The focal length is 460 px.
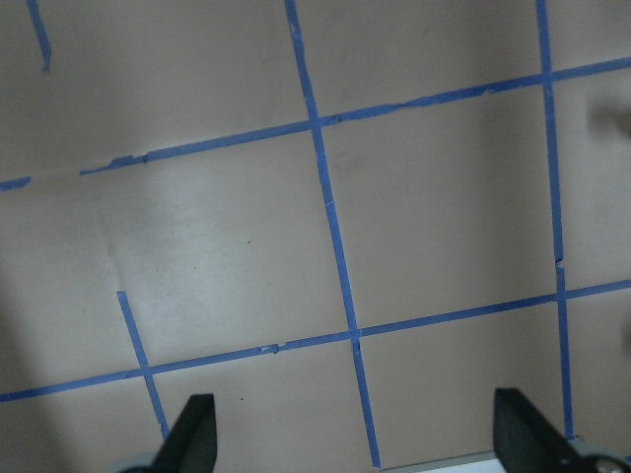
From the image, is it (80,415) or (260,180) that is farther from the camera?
(80,415)

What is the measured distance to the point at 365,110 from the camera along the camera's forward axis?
467 mm

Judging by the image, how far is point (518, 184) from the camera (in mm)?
488

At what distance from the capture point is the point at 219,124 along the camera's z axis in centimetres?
46.9

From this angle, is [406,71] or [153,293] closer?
[406,71]

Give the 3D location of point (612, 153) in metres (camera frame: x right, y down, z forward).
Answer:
(0.310, -0.088, 0.480)

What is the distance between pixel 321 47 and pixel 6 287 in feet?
1.416

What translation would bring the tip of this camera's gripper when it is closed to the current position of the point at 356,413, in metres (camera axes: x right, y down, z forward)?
(0.035, 0.157, 0.396)

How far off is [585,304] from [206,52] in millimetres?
494

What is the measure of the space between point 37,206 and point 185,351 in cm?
22.5

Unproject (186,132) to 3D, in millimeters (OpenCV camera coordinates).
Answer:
(-134, -107, 471)

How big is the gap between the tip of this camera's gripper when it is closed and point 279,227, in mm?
347

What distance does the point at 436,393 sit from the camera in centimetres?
55.1

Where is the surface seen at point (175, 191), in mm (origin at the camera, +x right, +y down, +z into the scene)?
(-151, -48, 486)

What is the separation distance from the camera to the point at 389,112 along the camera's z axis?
46.8 cm

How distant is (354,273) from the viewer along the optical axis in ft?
1.676

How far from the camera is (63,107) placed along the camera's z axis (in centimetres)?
46.3

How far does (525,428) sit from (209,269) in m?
0.423

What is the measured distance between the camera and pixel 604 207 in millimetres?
495

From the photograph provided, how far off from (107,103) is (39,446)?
16.83 inches

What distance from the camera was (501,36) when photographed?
1.477 ft

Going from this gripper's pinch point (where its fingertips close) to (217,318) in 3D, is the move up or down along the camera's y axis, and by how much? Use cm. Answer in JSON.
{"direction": "down", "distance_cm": 3.6}

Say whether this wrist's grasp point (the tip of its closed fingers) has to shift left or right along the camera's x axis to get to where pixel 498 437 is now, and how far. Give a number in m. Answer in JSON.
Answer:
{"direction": "right", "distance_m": 0.044}

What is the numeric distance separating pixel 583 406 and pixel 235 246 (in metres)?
0.462

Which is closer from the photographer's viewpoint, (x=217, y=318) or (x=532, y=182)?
(x=532, y=182)
